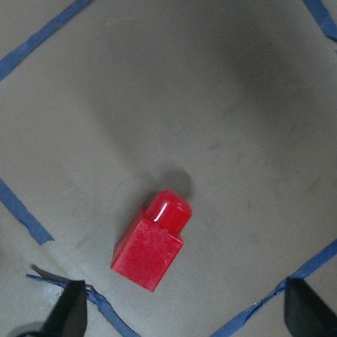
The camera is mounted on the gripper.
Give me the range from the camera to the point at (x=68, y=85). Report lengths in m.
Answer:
0.209 m.
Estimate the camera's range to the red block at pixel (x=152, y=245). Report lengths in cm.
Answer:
19.6 cm.
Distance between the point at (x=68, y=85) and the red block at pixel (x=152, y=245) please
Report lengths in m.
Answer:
0.114 m.
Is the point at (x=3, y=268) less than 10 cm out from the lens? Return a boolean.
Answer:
False
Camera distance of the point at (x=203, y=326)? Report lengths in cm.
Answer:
24.1 cm.
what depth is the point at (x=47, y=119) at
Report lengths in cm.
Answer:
21.1 cm.
